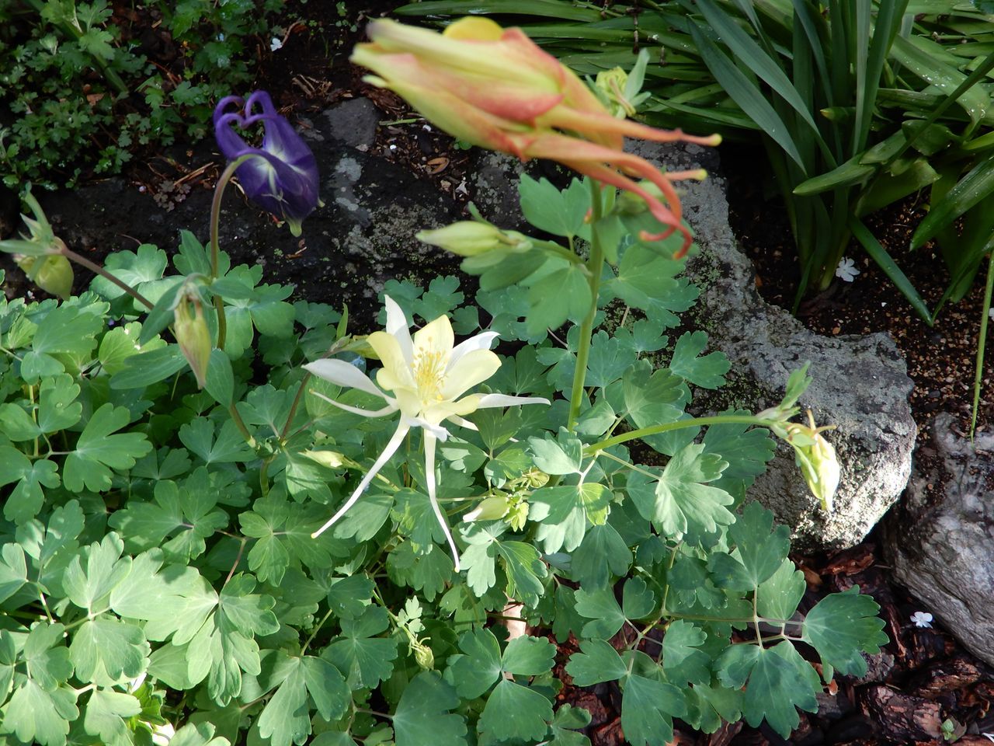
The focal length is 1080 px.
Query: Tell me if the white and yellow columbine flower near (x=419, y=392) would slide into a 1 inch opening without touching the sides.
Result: Nope.
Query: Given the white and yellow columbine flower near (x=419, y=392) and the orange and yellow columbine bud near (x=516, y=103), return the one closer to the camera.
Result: The orange and yellow columbine bud.
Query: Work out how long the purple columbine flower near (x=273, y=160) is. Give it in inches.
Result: Approximately 1.7 inches.
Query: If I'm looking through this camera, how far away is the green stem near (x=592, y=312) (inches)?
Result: Approximately 11.2 inches.
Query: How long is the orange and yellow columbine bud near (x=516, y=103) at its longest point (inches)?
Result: Approximately 2.9 inches.
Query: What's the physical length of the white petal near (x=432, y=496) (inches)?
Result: Approximately 1.7 inches.
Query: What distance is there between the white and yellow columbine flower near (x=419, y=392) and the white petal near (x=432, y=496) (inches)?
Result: Approximately 1.3 inches.
